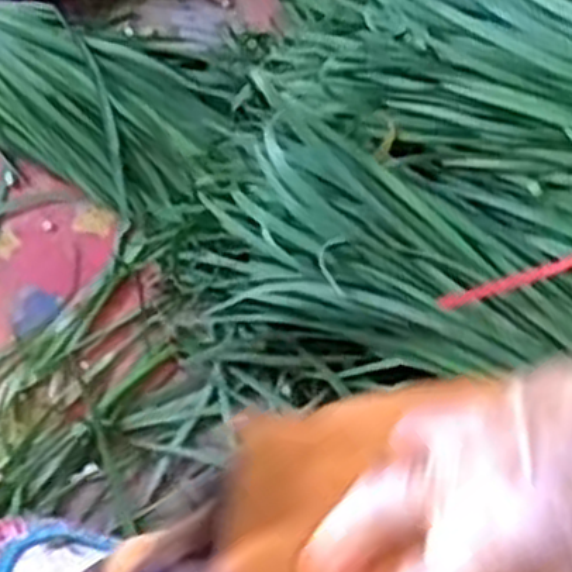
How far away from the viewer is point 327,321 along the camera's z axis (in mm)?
832

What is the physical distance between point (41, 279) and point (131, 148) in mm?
134

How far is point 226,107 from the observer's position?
934 millimetres

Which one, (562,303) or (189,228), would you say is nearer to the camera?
(562,303)

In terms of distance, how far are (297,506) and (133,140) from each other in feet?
1.942

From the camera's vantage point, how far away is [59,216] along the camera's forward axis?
95.8 centimetres

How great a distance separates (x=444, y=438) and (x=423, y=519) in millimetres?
27

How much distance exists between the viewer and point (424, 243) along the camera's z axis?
0.777m

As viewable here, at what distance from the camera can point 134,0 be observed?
3.458 ft

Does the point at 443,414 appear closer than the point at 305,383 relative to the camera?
Yes

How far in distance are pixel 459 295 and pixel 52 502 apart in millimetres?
351

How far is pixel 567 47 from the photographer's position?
0.789 m

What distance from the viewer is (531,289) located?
0.762m

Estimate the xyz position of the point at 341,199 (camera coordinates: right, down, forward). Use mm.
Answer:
(39, -61, 783)

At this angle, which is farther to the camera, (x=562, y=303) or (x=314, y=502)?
(x=562, y=303)

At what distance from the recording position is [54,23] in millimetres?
956

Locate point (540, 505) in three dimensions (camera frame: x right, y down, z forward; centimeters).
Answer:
(6.9, 6.0, 30.2)

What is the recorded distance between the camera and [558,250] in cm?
78.0

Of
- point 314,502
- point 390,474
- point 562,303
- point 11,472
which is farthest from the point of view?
point 11,472

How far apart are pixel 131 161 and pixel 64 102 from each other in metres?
0.076

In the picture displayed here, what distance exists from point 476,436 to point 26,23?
736mm

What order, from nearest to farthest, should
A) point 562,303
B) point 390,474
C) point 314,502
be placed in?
point 390,474 → point 314,502 → point 562,303

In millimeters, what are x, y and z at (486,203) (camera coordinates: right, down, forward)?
(141, -58, 792)
